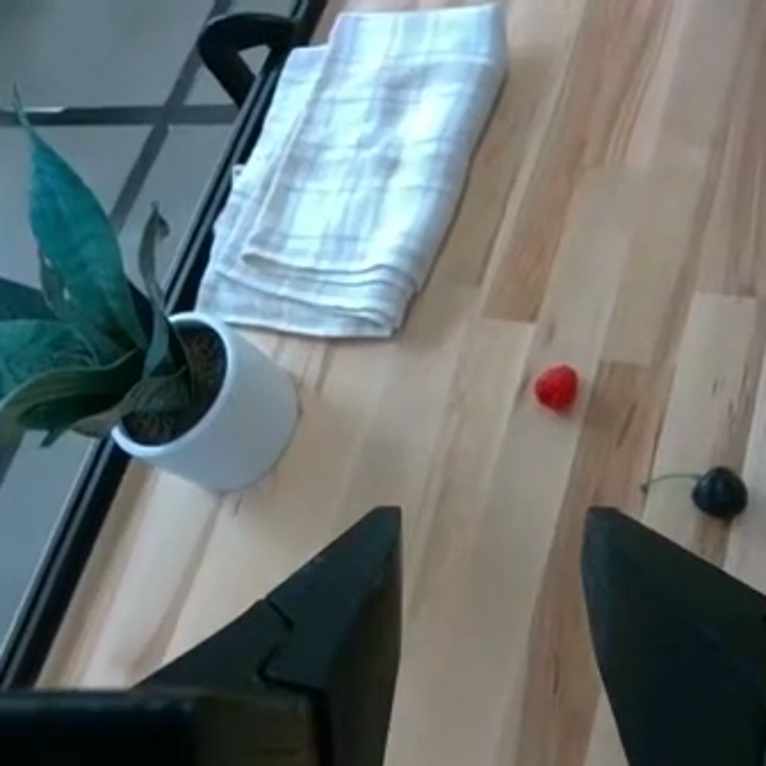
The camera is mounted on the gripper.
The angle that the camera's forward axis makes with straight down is 36°.
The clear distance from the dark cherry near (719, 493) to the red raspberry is 8.5 centimetres.
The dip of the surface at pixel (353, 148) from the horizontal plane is 4°.
